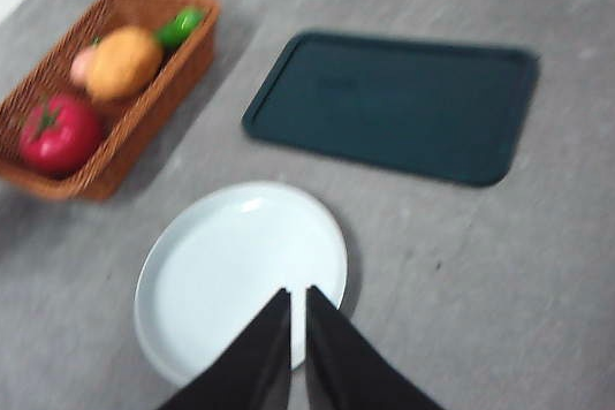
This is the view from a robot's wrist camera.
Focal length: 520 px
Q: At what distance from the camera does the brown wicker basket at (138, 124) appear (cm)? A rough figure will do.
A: approx. 54 centimeters
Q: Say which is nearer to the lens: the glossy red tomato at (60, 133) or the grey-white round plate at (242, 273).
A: the grey-white round plate
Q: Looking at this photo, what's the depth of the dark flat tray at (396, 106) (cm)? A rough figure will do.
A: approx. 51 centimeters
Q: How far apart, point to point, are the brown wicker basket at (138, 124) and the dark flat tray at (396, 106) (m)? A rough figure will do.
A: approx. 0.27 meters
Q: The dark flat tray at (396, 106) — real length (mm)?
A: approx. 269 millimeters
